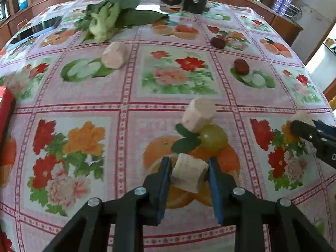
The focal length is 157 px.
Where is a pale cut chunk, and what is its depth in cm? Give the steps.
Pixel: (189, 176)
Opposite edges: (173, 167), (203, 179)
Span in the image = √((203 − 173)² + (179 − 167)²) = 32 px
True span ≈ 2.4 cm
Distance from the camera = focal length × true span / span in the image = 157 × 2.4 / 32 = 11.8 cm
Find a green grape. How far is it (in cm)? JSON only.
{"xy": [212, 137], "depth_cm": 13.4}
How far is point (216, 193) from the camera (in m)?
0.08
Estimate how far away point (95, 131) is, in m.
0.13
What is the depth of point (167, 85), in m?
0.17
